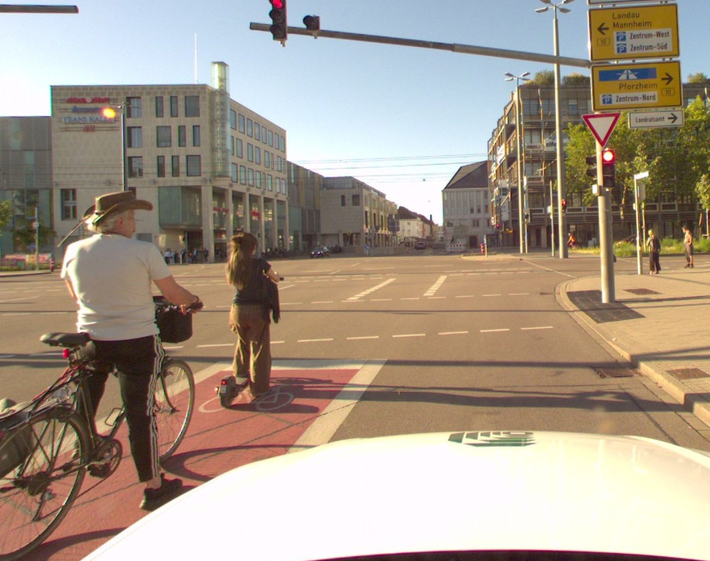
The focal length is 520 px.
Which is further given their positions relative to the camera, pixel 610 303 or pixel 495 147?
pixel 495 147

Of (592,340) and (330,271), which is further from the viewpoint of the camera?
(330,271)

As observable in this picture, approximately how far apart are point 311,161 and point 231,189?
40465 millimetres

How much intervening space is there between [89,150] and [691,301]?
71700mm

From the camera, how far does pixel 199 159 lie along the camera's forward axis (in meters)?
67.1

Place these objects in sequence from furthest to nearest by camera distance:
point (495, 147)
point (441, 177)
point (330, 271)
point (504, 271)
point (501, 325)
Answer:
1. point (495, 147)
2. point (441, 177)
3. point (330, 271)
4. point (504, 271)
5. point (501, 325)

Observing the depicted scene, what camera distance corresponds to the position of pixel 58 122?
69241 mm

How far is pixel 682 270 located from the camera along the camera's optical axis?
17.2 m

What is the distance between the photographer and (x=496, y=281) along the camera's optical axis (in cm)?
1655

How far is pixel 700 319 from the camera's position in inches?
293

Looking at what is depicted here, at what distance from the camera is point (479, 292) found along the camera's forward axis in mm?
13627

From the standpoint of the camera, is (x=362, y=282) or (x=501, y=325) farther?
(x=362, y=282)

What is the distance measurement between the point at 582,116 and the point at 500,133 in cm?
6455

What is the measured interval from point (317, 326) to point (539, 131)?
60932 millimetres

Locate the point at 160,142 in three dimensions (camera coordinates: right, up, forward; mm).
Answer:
(-21960, 16316, 67799)

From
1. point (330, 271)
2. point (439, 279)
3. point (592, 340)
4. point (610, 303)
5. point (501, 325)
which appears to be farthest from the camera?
point (330, 271)

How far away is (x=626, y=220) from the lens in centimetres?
5966

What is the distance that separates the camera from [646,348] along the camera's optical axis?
6038 mm

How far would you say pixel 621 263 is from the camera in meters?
22.0

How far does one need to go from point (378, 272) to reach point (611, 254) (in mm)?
14101

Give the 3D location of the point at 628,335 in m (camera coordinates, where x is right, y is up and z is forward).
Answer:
(3.95, -0.83, 6.93)

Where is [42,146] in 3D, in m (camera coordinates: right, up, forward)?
(-34.80, 15.71, 70.02)

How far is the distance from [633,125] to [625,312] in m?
4.07
